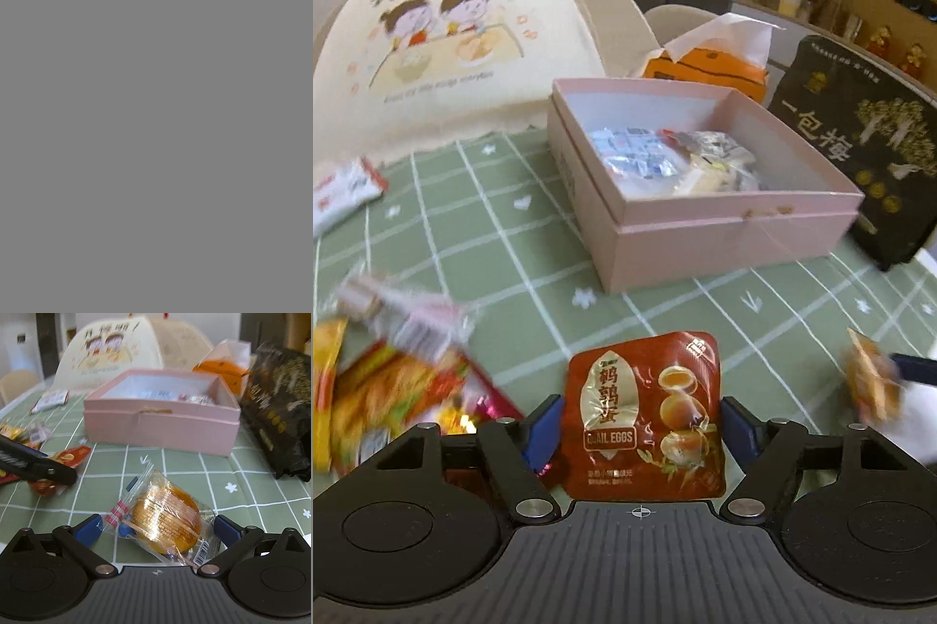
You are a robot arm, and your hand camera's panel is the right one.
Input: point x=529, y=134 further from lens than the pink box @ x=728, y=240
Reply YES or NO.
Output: YES.
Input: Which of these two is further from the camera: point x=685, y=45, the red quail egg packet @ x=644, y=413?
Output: Point x=685, y=45.
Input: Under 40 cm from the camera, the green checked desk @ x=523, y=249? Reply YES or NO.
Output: YES.
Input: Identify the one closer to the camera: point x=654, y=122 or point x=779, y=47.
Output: Point x=654, y=122.
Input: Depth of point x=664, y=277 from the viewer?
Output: Approx. 21.3 cm.
